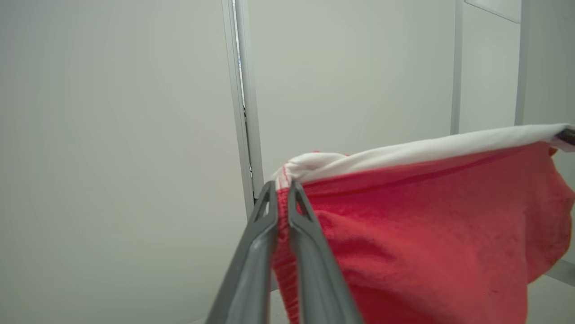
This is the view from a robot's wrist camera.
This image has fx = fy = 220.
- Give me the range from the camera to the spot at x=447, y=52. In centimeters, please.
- The camera is separated from the spot at x=447, y=52 by 100.3 cm.
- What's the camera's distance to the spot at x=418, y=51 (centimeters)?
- The camera sees the spot at x=418, y=51 at a depth of 92.8 cm.
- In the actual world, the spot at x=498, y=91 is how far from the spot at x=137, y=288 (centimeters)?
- The straight-line distance between the spot at x=498, y=91 and the spot at x=137, y=288 is 180.9 cm.
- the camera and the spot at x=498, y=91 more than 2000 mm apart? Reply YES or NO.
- NO.
